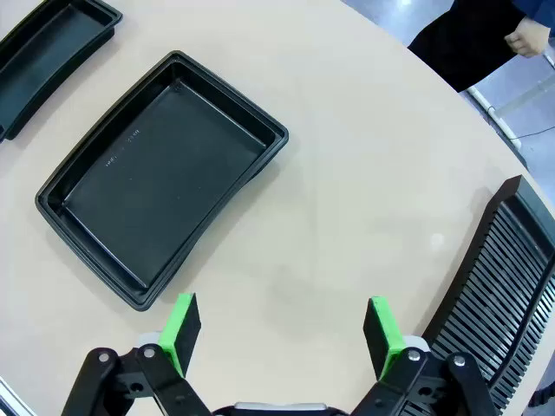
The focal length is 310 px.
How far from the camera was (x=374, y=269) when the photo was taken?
276 mm

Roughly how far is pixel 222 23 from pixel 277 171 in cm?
18.3

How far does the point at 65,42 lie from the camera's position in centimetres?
26.1

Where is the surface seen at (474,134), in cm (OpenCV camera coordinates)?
(24.6, -10.3, 32.2)

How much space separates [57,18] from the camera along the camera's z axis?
0.263m

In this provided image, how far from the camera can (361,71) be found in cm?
30.8

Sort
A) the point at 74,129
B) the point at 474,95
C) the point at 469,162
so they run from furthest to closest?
the point at 474,95 > the point at 469,162 > the point at 74,129

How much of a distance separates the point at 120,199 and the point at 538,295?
47.1cm

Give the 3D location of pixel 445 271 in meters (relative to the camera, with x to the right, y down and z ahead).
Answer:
(0.175, 0.056, 0.287)

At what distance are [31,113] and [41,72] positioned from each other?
58 millimetres

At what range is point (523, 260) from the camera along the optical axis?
28.5 centimetres

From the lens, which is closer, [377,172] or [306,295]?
[306,295]

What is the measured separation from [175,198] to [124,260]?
71mm

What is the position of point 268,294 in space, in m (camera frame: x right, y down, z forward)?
(-0.007, 0.065, 0.258)

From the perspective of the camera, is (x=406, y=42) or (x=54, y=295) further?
(x=406, y=42)

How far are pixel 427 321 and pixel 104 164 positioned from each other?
0.346 meters

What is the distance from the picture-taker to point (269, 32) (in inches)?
11.76

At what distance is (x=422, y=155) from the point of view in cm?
30.3

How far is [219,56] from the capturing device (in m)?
0.285

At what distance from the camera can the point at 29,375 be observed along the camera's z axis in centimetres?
20.7

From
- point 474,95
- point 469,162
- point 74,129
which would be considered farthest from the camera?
point 474,95

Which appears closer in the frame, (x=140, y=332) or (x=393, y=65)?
(x=140, y=332)

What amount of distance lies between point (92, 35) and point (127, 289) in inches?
11.32
